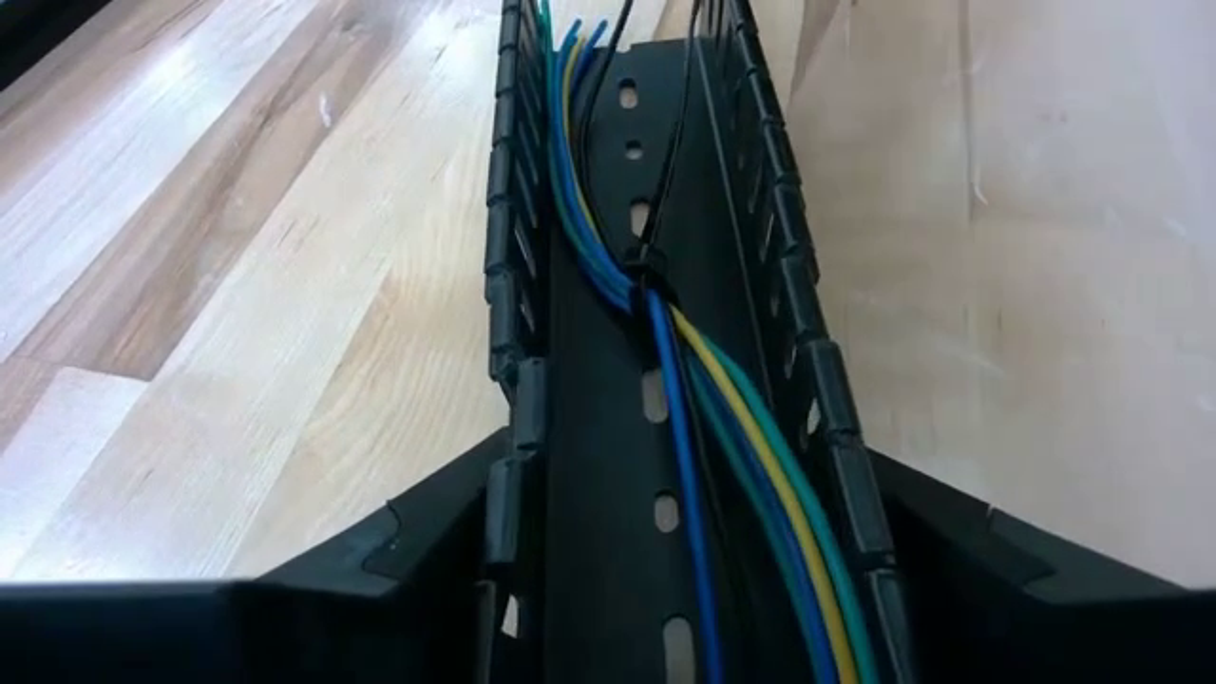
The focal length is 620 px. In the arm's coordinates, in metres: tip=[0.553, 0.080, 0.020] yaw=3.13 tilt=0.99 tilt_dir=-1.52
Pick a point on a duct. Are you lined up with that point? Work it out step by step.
Duct: at (593, 418)
Where the gripper would land if lowered straight down: (670, 464)
Gap right in the image ≈ -0.015 m
Gap up in the image ≈ 0.011 m
Image right, in the arm's axes = (cos(yaw), sin(yaw)) = (cos(3.13), sin(3.13)) = (-1.000, 0.012)
Image up, in the arm's axes = (-sin(yaw), cos(yaw)) = (-0.012, -1.000)
Move = gap right × image right + gap up × image up = -0.015 × (-1.000, 0.012) + 0.011 × (-0.012, -1.000) = (0.015, -0.011) m
Target = tip + move = (0.553, 0.080) + (0.015, -0.011) = (0.568, 0.069) m
Length of the move = √(0.015² + (-0.011)²) = 0.019 m
Lined up (within 0.02 m)? 0.019 < 0.02, so yes
